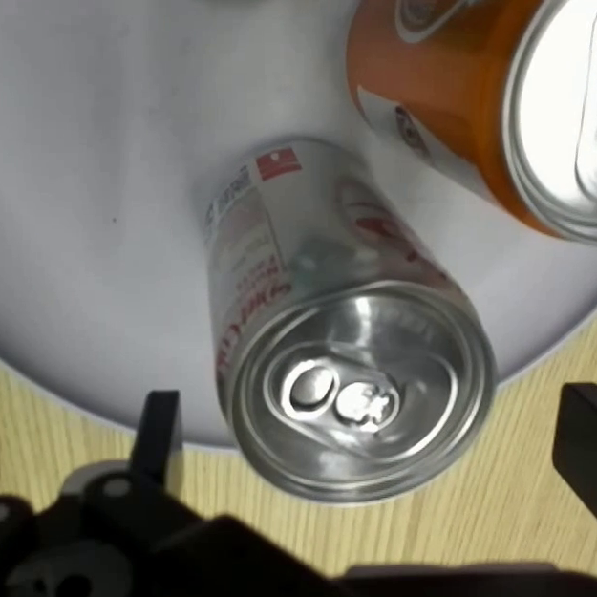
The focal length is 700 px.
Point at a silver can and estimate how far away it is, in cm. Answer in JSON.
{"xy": [352, 347], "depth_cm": 13.3}
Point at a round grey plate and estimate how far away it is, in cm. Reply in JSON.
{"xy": [47, 120], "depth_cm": 21.2}
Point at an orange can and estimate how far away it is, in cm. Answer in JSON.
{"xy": [582, 106], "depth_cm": 11.8}
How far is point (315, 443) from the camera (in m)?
0.142
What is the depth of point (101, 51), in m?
0.204
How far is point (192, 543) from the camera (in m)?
0.093
